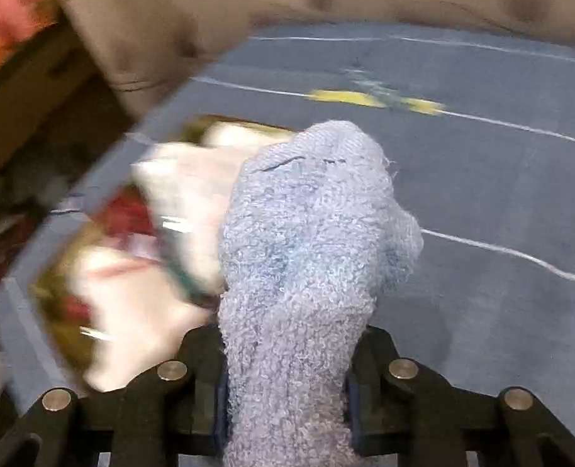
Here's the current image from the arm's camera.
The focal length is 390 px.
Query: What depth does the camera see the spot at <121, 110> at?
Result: approx. 0.894 meters
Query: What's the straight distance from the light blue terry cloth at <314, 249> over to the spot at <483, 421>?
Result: approx. 0.056 meters
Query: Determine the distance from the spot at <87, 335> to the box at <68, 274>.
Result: approx. 0.084 meters
